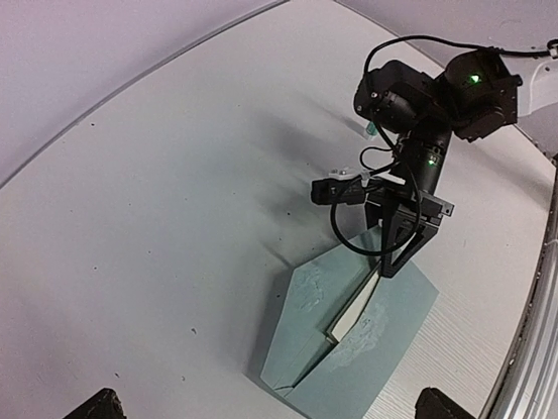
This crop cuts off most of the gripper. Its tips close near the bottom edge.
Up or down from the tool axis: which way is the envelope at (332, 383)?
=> down
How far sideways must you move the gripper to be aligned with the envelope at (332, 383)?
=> right: 6.7 centimeters
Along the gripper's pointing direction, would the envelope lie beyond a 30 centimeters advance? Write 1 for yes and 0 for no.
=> 0
